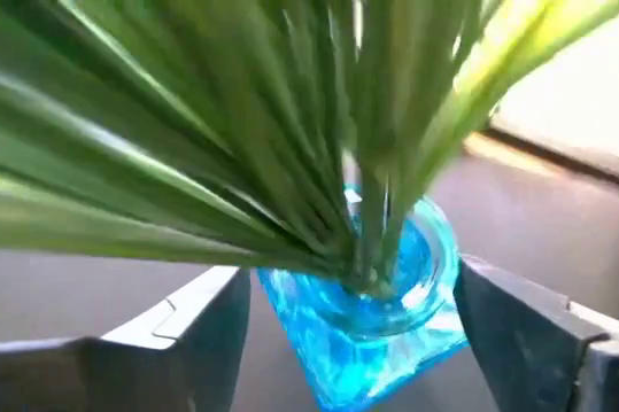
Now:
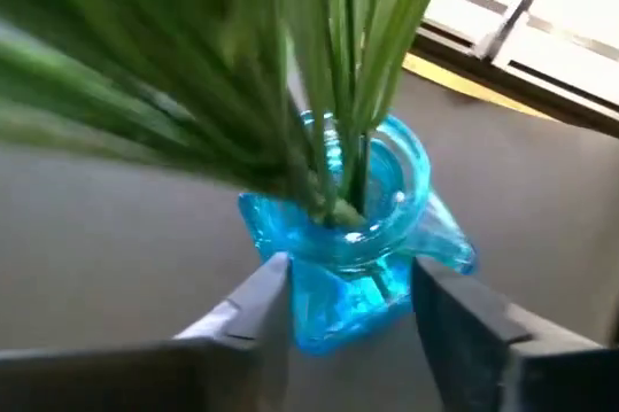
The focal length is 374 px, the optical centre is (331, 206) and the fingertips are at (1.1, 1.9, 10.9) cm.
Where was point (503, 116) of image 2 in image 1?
[499, 171]
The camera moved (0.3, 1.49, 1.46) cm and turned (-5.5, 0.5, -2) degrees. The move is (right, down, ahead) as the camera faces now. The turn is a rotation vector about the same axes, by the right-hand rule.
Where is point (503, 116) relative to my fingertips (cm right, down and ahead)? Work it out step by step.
Match in image 1: (499, 171)
Lens distortion: small
Without the rotation = (499, 171) rotated by (5.5, -0.5, 2) degrees = (499, 140)
Disparity in y = 140 − 116 = 24 px
Pixels from centre = 140 − 206 = -66 px
Depth = (focal length × move down − pixels from centre × move ahead) ÷ disparity = (374 × 1.49 − (-66) × 1.46) ÷ 24 = (557.26 − (-96.36)) ÷ 24 = 653.62 ÷ 24 = 27.2 cm
Right of the camera = (x − centre x) × depth ÷ focal length = (503 − 331) × 27.2 ÷ 374 = 12.5 cm
Down from the camera = (y − centre y) × depth ÷ focal length = (116 − 206) × 27.2 ÷ 374 = -6.5 cm
From the fingertips = (right, down, depth) − fingertips = (12.5, -6.5, 27.2) − (1.1, 1.9, 10.9) = (11.4, -8.4, 16.3) cm
If I closed now, would that point be between the fingertips? no
